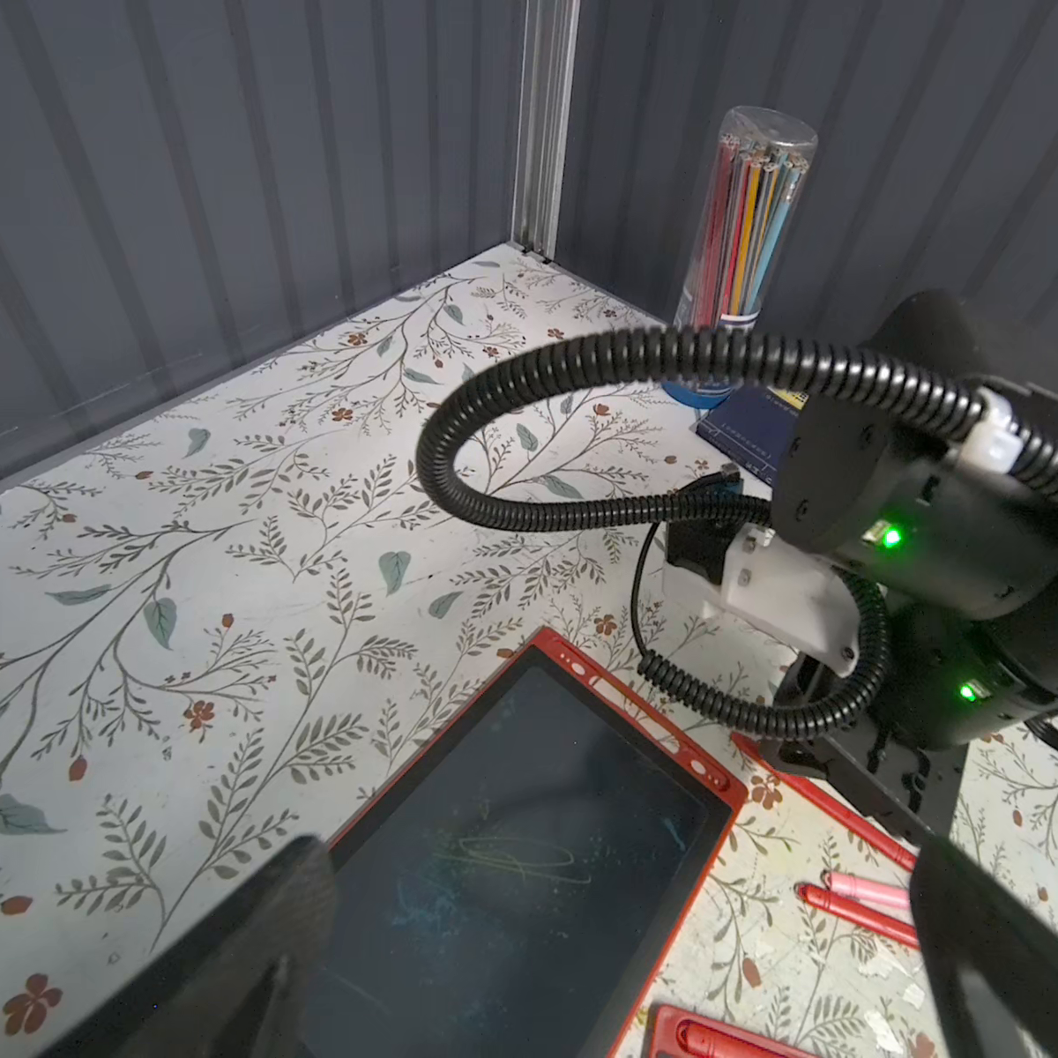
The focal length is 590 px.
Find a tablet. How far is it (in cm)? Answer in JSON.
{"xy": [525, 861], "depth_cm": 27.3}
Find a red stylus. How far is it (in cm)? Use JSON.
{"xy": [814, 894], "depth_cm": 28.8}
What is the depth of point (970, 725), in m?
0.189
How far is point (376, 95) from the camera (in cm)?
46.9
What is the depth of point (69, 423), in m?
0.389
